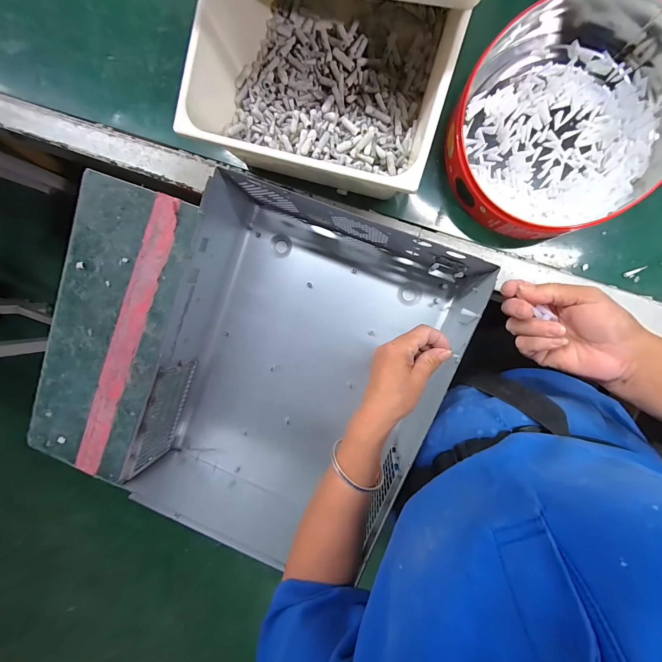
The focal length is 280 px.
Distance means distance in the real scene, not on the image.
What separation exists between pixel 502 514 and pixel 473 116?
451mm

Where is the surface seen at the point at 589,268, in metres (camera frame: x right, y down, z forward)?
(0.349, -0.084, 0.382)

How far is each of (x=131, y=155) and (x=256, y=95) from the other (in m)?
0.218

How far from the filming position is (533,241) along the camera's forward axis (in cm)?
38.7

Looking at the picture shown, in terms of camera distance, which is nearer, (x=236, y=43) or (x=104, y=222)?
(x=236, y=43)

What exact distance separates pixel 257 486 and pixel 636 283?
2.028ft

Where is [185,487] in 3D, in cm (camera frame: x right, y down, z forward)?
(-22.6, 24.4, 44.1)

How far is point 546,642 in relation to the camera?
12.9 centimetres

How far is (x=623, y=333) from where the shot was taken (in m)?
0.229

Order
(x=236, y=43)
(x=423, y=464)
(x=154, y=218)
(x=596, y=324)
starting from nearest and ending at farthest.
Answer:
(x=596, y=324) → (x=423, y=464) → (x=236, y=43) → (x=154, y=218)

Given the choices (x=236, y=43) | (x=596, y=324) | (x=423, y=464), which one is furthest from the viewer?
(x=236, y=43)

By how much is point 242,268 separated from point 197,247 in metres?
0.092

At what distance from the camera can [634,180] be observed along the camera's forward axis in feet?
1.170

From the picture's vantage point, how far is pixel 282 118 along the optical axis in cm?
36.7

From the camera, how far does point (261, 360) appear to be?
0.445 meters

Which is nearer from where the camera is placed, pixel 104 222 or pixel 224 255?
pixel 224 255

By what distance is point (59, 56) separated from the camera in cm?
42.6

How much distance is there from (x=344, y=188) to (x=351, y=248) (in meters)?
0.087

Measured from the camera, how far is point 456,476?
228 millimetres

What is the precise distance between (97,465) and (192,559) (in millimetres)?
1935

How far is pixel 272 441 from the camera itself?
0.451m

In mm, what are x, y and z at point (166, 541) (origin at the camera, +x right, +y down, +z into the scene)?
(-1050, 1341, 1806)

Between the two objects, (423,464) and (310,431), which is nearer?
(423,464)
